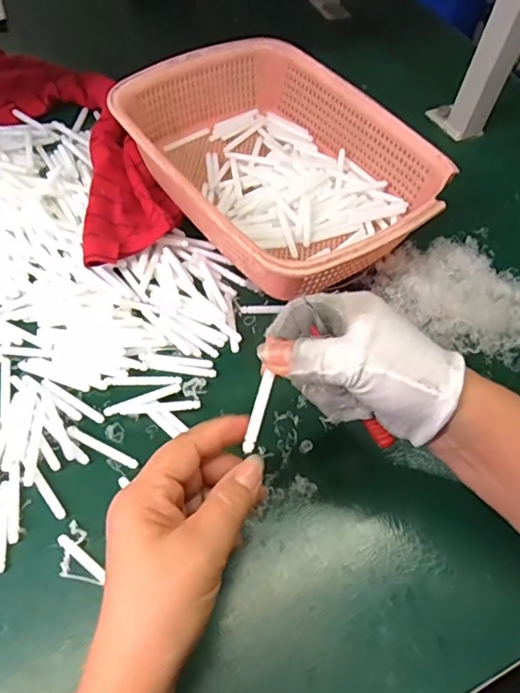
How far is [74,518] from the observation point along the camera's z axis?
0.35m

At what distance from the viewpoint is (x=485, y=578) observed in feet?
1.17

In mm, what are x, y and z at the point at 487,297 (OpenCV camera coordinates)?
(199, -43, 465)

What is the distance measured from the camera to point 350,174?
54.0 cm

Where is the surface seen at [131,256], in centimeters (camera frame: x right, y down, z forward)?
(-11.3, -8.0, 46.9)

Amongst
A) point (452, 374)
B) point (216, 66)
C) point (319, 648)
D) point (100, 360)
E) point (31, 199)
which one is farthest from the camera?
point (216, 66)

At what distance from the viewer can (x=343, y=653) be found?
32.5 cm

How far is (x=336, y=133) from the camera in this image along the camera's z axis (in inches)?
21.77

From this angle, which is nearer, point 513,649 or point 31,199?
point 513,649

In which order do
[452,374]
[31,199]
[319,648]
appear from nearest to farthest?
[452,374] < [319,648] < [31,199]

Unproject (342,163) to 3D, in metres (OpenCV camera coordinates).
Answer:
(0.084, -0.186, 0.538)

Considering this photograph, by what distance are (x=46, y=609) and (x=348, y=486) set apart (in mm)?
230

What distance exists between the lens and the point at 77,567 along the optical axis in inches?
13.36

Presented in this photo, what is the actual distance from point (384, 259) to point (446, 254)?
57 millimetres

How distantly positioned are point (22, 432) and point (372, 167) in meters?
0.40

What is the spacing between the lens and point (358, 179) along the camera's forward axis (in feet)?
1.76

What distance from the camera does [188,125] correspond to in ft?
1.84

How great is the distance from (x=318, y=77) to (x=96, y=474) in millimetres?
436

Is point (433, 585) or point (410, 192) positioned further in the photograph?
point (410, 192)

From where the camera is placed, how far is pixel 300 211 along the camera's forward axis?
506 millimetres

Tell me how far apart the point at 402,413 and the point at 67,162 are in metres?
0.43

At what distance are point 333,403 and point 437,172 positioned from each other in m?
0.27

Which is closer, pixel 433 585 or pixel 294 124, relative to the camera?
pixel 433 585
